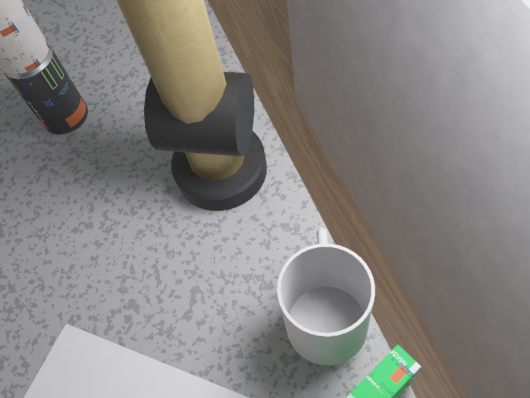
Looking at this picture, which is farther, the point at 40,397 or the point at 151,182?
the point at 151,182

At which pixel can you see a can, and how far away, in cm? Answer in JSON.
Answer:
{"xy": [51, 95], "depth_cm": 69.0}

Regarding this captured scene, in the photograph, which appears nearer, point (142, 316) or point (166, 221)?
point (142, 316)

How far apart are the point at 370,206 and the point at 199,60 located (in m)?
0.981

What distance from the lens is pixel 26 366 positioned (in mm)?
595

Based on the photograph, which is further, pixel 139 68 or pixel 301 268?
pixel 139 68

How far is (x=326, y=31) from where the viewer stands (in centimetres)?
119.6

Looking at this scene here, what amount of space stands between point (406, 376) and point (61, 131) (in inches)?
21.68

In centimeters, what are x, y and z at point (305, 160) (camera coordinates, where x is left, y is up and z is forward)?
(-12.1, 11.6, 162.3)

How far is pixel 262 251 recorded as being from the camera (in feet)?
2.077

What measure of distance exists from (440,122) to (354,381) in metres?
0.463

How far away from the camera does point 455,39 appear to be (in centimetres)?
71.4

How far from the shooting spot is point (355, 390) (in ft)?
1.528

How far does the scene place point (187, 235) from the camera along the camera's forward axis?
65.5 centimetres

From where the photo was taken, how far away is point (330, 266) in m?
0.548

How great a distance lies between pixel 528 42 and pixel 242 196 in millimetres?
360

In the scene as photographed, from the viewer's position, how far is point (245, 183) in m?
0.641

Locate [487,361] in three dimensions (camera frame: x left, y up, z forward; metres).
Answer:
(-0.430, -0.313, 1.039)
